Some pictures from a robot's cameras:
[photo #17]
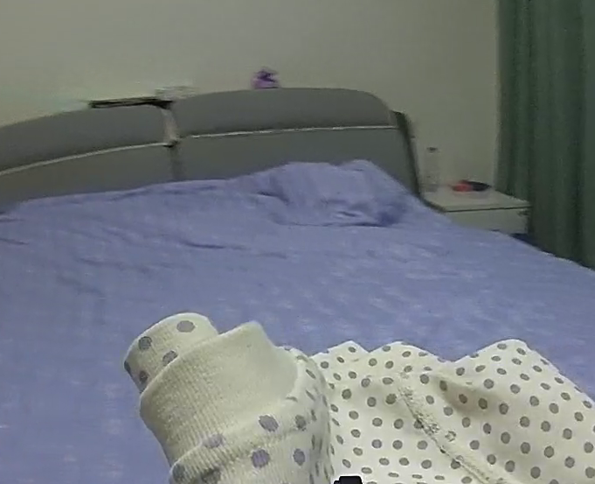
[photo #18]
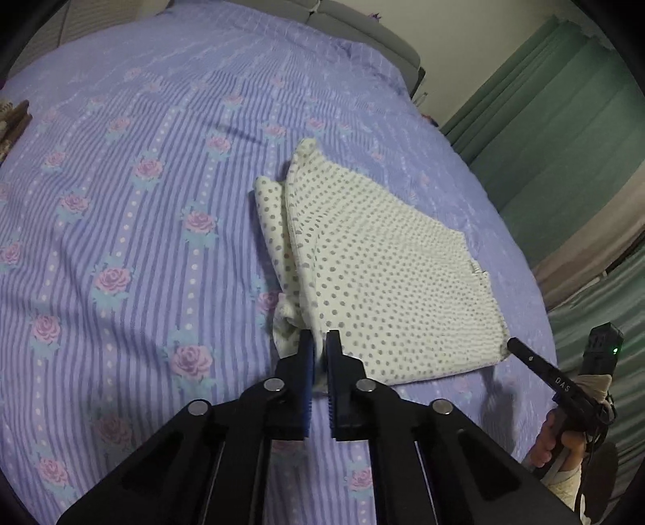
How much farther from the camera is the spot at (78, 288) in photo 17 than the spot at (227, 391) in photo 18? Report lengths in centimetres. 97.0 centimetres
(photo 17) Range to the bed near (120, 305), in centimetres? 97.0 centimetres
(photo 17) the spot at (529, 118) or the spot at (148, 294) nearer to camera the spot at (148, 294)
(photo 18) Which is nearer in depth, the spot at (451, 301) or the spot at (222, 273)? the spot at (222, 273)
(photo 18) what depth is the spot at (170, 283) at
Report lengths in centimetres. 11.3 centimetres
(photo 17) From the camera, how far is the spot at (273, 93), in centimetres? 197.9 centimetres
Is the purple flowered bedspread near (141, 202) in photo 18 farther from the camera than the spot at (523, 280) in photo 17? no
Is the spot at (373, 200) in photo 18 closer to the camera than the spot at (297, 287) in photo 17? yes
